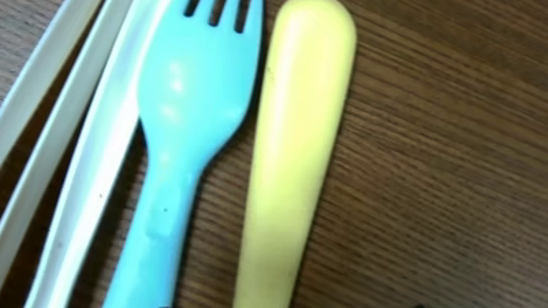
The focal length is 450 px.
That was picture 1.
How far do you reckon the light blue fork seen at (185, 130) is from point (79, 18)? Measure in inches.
1.5
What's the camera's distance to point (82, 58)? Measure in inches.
4.3
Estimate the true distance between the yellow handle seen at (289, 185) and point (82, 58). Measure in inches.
2.3
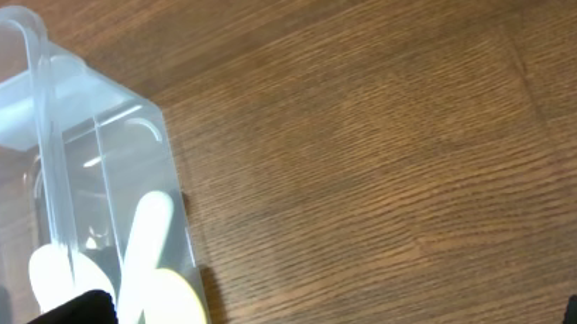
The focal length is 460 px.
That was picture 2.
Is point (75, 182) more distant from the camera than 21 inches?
no
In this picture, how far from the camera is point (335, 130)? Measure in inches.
9.7
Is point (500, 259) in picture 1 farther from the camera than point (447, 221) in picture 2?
no
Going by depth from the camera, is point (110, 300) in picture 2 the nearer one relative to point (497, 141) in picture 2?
yes
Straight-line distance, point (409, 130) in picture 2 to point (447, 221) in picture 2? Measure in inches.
2.0
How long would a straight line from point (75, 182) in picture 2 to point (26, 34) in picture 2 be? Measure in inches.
4.8
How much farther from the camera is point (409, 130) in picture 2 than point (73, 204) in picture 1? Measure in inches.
5.1
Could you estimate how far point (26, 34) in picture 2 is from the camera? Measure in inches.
8.0
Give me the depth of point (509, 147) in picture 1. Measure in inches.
4.9
